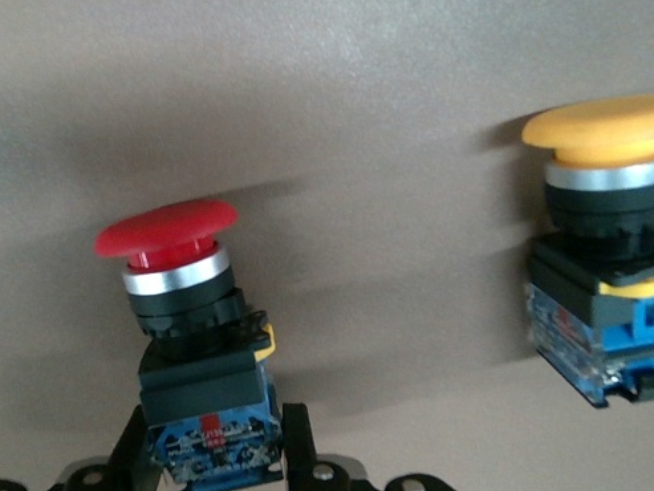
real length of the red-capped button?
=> 35 millimeters
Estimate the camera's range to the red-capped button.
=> 129 millimeters
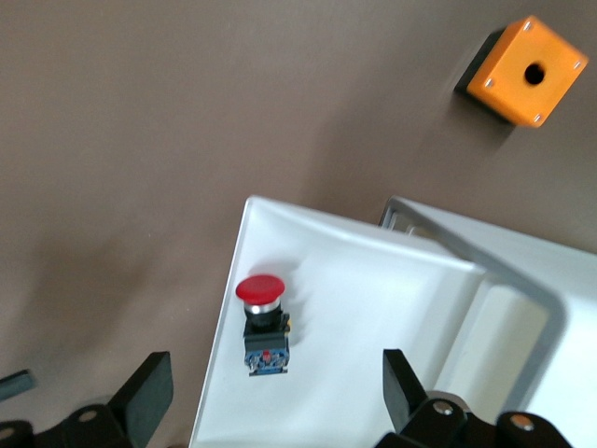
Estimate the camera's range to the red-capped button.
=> 279 millimeters
